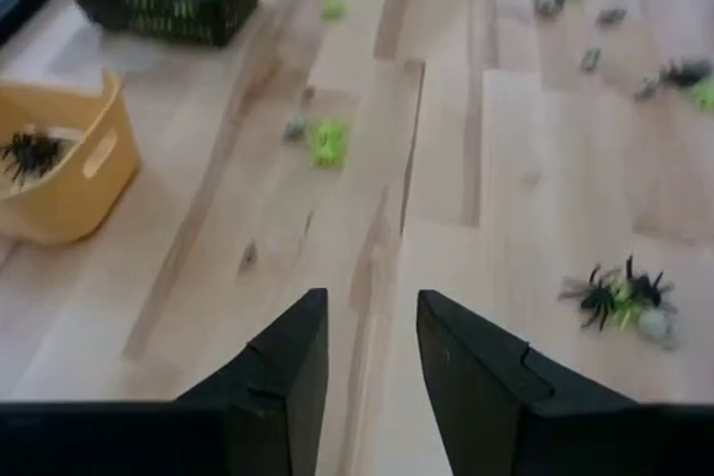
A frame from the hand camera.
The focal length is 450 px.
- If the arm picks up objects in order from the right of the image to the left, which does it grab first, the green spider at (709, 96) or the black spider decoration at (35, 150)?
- The green spider
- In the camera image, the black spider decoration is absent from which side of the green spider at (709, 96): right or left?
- Right
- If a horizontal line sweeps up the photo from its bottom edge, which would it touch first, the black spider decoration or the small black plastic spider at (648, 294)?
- The small black plastic spider
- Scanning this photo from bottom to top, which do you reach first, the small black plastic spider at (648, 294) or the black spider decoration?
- The small black plastic spider
